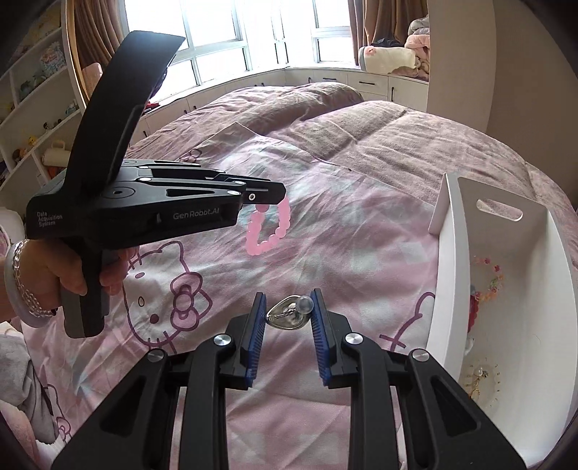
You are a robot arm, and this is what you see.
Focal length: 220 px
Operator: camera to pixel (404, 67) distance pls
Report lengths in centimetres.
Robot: Approximately 102.9 centimetres.
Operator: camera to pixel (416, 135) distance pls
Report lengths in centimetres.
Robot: Approximately 47.2 centimetres.
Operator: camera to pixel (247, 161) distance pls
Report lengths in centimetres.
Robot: Approximately 40.7 centimetres.
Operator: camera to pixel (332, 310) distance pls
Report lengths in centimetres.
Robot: Approximately 23.0 centimetres.
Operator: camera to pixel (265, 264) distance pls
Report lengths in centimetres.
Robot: Approximately 27.6 centimetres.
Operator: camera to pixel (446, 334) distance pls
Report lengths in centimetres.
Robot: Approximately 12.5 centimetres.
